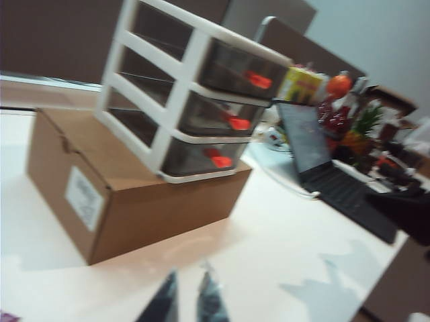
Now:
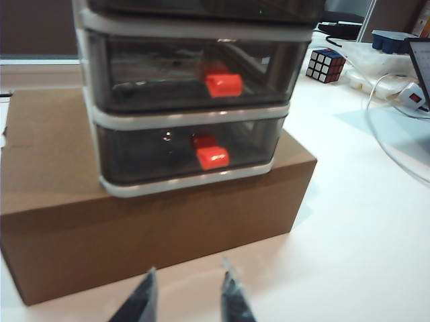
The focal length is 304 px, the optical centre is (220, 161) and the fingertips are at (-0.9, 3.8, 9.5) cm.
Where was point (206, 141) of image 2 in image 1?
[215, 153]
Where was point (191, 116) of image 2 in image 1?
[218, 138]
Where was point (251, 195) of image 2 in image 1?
[223, 188]
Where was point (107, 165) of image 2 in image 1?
[167, 163]
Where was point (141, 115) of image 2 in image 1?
[198, 135]
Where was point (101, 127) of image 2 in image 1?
[178, 140]
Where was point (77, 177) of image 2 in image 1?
[139, 171]
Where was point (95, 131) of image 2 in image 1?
[167, 142]
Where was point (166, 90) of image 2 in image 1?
[209, 124]
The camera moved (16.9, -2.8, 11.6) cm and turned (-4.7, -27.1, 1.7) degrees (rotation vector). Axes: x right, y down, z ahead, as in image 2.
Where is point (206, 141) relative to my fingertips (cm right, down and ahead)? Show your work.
In image 1: (215, 153)
Lens distortion: small
Without the rotation = (215, 153) rotated by (4.7, 27.1, -1.7) degrees = (369, 123)
Disparity in x = 369 - 206 = 163 px
Pixels from centre = 369 - 220 = 149 px
Depth = (focal length * move right - pixels from centre * move ahead) / disparity = (304 * 16.9 - 149 * 11.6) / 163 = (5137.6 - 1728.4) / 163 = 3409.2 / 163 = 20.9 cm
Right of the camera = (x - centre x) * depth / focal length = (206 - 220) * 20.9 / 304 = -1.0 cm
Down from the camera = (y - centre y) * depth / focal length = (141 - 161) * 20.9 / 304 = -1.4 cm
From the fingertips = (right, down, depth) - fingertips = (-1.0, -1.4, 20.9) - (-0.9, 3.8, 9.5) = (-0.1, -5.2, 11.4) cm
Between the fingers? no
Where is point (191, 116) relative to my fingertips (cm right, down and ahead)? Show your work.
In image 1: (218, 138)
Lens distortion: small
Without the rotation = (218, 138) rotated by (4.7, 27.1, -1.7) degrees = (373, 106)
Disparity in x = 373 - 191 = 182 px
Pixels from centre = 373 - 220 = 153 px
Depth = (focal length * move right - pixels from centre * move ahead) / disparity = (304 * 16.9 - 153 * 11.6) / 182 = (5137.6 - 1774.8) / 182 = 3362.8 / 182 = 18.5 cm
Right of the camera = (x - centre x) * depth / focal length = (191 - 220) * 18.5 / 304 = -1.8 cm
Down from the camera = (y - centre y) * depth / focal length = (116 - 161) * 18.5 / 304 = -2.7 cm
From the fingertips = (right, down, depth) - fingertips = (-1.8, -2.7, 18.5) - (-0.9, 3.8, 9.5) = (-0.9, -6.5, 9.0) cm
Between the fingers? no
